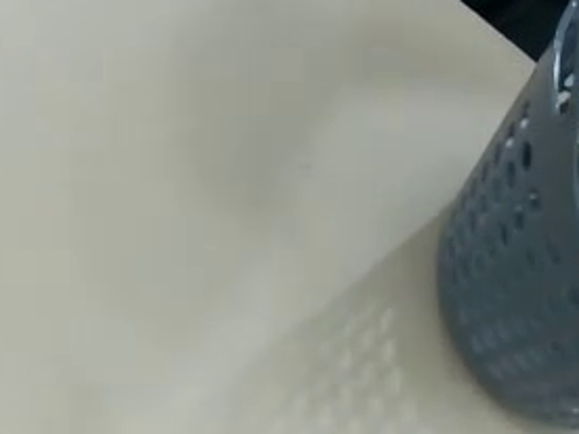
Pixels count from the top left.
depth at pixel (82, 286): 0.45 m
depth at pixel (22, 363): 0.42 m
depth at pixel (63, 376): 0.42 m
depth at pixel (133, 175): 0.48 m
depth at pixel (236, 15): 0.54 m
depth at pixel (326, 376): 0.46 m
